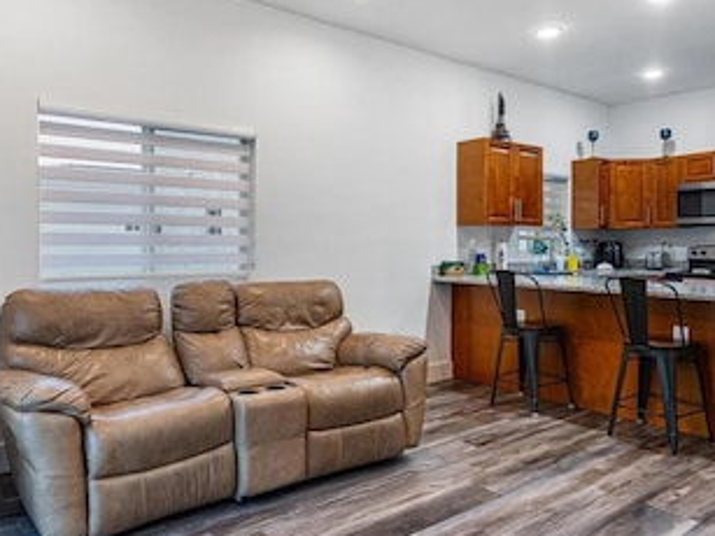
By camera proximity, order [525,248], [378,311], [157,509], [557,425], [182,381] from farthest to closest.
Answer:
[525,248], [378,311], [557,425], [182,381], [157,509]

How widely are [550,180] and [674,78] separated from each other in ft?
5.03

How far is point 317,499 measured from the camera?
3.03 meters

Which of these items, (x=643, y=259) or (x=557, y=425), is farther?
(x=643, y=259)

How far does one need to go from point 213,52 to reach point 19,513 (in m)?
2.85

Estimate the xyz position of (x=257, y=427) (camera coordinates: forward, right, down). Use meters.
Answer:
(2.94, -0.47, 0.75)

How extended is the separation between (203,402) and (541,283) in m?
2.73

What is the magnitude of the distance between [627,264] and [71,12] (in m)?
6.13

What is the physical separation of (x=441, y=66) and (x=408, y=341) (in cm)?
287

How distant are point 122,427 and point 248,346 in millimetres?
1203

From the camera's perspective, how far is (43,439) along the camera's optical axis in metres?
2.46

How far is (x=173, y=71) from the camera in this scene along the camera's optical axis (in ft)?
12.6

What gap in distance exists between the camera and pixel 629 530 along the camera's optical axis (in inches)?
107

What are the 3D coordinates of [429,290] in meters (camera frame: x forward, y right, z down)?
(5.39, 0.62, 0.18)

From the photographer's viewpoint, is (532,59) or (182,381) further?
(532,59)

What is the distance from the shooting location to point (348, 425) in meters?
3.26

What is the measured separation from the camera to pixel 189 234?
396cm

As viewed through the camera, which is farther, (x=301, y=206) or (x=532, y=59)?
(x=532, y=59)

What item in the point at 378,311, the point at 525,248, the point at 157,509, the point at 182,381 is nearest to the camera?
the point at 157,509

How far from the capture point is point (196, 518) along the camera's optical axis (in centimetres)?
283

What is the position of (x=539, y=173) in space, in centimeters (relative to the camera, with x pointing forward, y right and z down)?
(589, 173, -91)

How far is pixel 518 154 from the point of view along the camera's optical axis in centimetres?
565

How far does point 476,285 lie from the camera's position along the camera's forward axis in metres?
5.25
